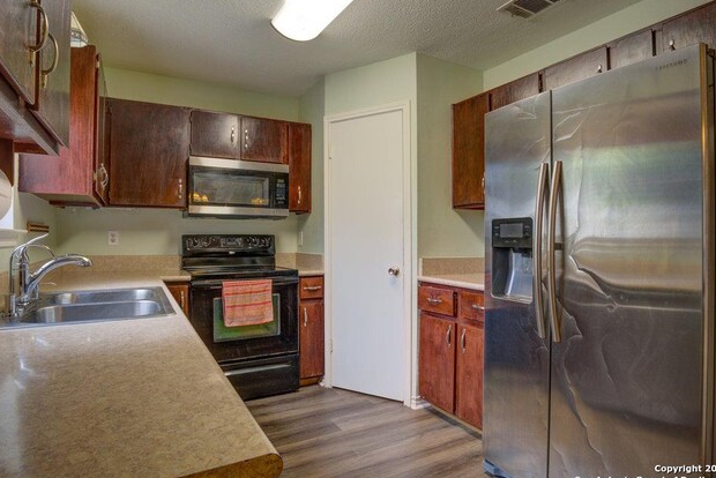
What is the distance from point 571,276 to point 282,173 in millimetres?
2302

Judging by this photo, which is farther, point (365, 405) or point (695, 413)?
point (365, 405)

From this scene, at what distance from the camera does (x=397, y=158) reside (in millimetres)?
2860

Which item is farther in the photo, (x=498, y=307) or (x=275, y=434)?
(x=275, y=434)

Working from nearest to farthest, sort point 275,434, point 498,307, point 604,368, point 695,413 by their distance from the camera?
point 695,413 → point 604,368 → point 498,307 → point 275,434

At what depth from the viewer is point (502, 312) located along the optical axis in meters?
1.87

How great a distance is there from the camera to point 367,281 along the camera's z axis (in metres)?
2.99

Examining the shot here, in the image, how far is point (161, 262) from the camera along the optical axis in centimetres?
325

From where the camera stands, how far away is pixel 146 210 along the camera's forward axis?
10.6 ft

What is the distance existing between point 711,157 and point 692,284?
0.38m

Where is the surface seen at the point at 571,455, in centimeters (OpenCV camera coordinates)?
(80, 81, 158)

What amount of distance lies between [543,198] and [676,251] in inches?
18.7

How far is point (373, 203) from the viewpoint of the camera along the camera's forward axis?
117 inches

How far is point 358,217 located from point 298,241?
875mm

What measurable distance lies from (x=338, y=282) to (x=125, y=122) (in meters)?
1.84

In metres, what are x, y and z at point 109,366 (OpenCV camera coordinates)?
(-0.51, 0.26, 0.86)

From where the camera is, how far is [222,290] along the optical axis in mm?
2845

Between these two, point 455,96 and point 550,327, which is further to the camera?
point 455,96

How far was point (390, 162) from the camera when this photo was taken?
2.89m

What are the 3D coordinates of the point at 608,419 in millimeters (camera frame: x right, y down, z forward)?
(865, 625, 1454)

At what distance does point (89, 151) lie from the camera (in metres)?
2.04

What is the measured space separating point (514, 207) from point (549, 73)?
98 centimetres

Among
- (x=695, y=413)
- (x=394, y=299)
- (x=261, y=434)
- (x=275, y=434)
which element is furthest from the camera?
(x=394, y=299)
